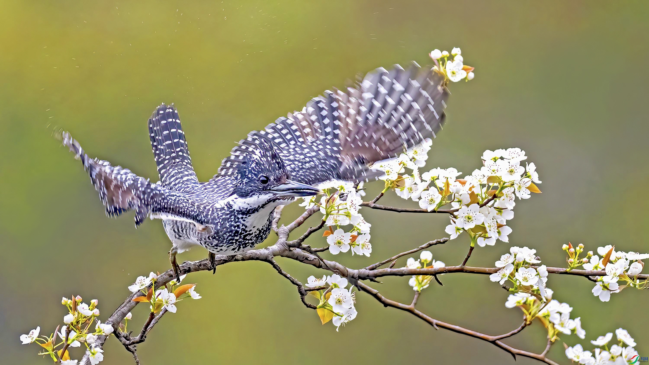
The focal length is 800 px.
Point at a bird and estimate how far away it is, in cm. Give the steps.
Location: (271, 159)
Edges: (109, 214), (446, 98)
Span in pixels = √((446 − 109)² + (214 − 98)²) = 356 px
True span ≈ 44.0 cm
Distance from the camera = focal length × true span / span in pixels = 800 × 44.0 / 356 = 98.9 cm
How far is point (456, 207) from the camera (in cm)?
87.0
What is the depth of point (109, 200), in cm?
87.7
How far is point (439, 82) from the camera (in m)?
0.965
